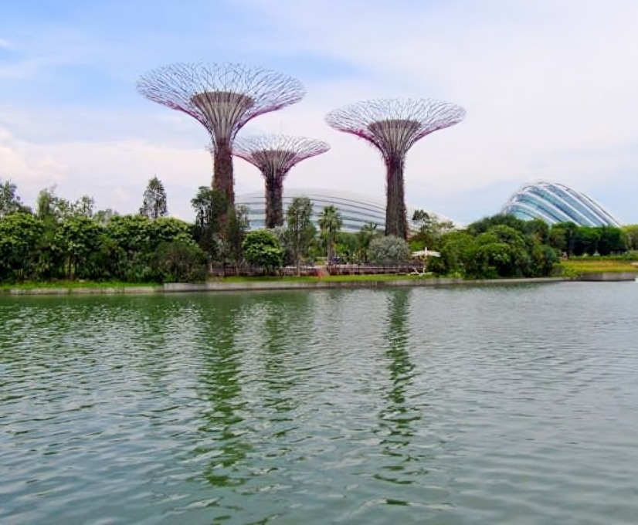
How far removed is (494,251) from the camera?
71.2 meters

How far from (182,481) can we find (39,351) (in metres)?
13.9

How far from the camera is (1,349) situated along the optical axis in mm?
21484

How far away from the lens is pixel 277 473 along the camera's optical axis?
9.29m

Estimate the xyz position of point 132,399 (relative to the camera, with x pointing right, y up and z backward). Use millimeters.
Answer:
(-4070, -2992, -14047)

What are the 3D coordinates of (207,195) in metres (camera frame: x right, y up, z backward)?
(-11.55, 6.91, -66.62)

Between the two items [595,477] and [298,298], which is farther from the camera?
[298,298]

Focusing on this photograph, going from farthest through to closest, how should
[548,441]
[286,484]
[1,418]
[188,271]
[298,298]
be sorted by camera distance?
[188,271], [298,298], [1,418], [548,441], [286,484]

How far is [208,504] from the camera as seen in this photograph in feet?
26.9

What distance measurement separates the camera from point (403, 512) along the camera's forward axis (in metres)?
7.88

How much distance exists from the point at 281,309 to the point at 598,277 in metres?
51.7

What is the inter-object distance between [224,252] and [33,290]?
19.0 meters

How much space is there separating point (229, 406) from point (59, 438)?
3428 mm

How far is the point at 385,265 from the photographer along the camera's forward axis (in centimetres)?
7719

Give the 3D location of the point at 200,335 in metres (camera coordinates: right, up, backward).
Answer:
(-4.64, -2.85, -25.17)

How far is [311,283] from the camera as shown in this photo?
201 feet

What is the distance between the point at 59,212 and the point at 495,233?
1964 inches

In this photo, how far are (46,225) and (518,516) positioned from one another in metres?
60.4

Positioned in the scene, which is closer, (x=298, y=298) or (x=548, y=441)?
(x=548, y=441)

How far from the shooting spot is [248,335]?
82.0 ft

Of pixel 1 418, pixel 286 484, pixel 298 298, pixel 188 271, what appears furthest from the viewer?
pixel 188 271

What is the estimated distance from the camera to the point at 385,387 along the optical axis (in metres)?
15.1
